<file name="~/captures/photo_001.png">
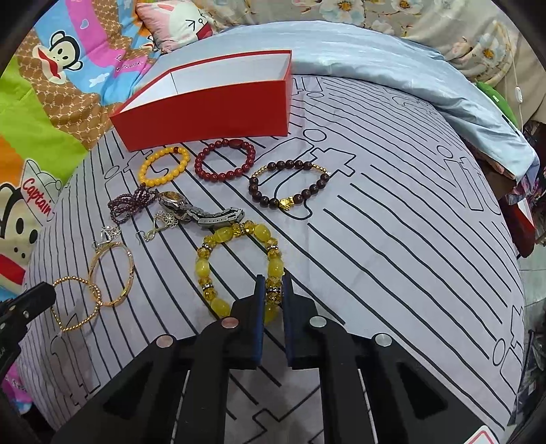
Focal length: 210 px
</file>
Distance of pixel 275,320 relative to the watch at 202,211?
4.0 inches
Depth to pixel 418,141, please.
8.0 inches
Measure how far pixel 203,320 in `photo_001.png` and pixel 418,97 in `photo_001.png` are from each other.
19.6 inches
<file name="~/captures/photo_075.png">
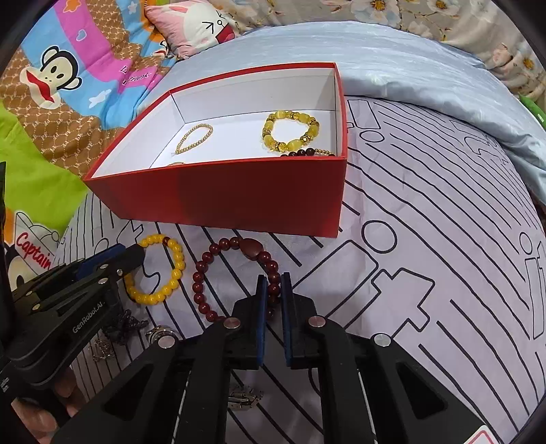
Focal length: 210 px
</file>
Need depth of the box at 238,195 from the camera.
4.6 inches
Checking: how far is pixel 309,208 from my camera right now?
4.5 inches
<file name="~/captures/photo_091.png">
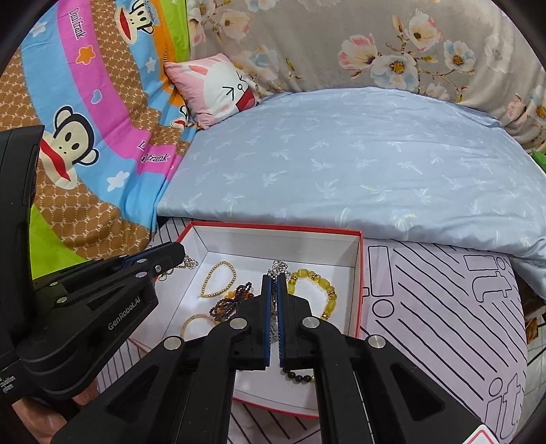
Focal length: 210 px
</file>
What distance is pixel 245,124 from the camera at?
25.8 inches
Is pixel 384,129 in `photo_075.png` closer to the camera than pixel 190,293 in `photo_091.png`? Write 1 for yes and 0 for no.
1
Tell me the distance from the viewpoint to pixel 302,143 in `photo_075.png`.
7.5 inches
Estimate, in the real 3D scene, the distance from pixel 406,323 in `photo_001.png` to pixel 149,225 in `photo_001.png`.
8.7 inches
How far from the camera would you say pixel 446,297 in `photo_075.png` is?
3.9 inches
